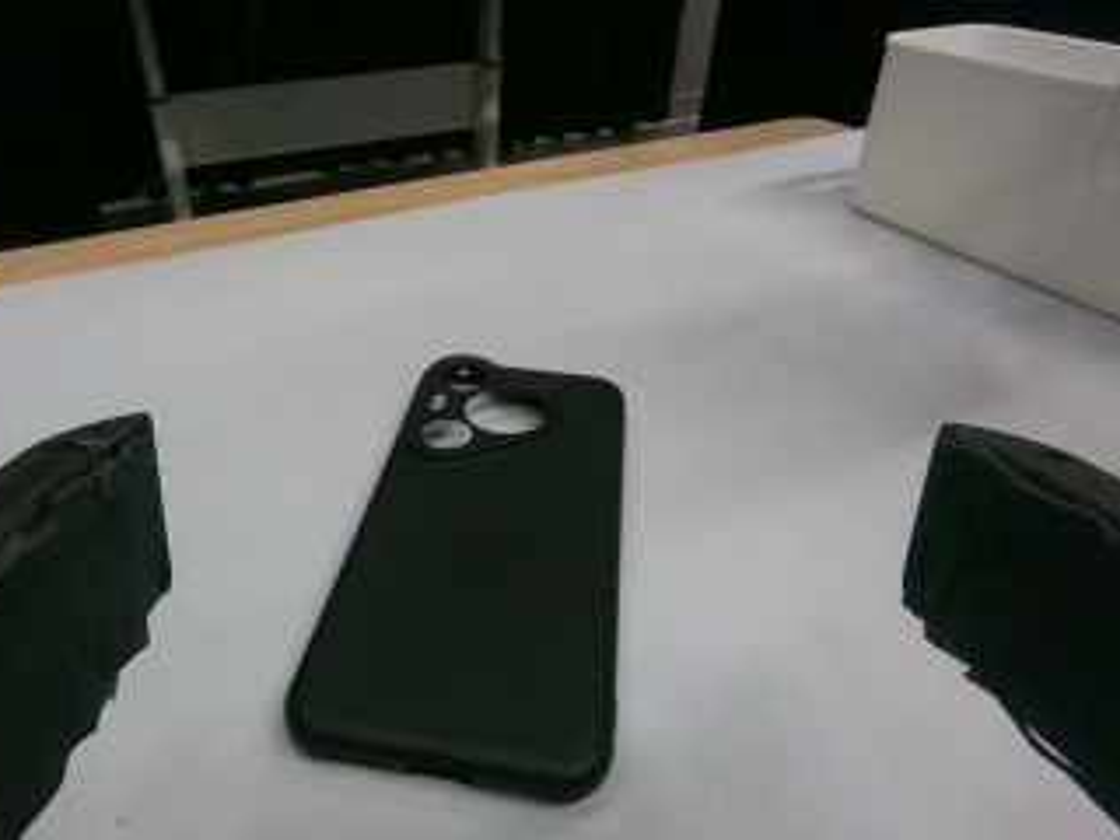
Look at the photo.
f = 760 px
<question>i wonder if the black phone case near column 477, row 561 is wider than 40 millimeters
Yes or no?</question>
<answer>yes</answer>
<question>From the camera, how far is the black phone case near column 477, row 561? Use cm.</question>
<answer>21 centimeters</answer>
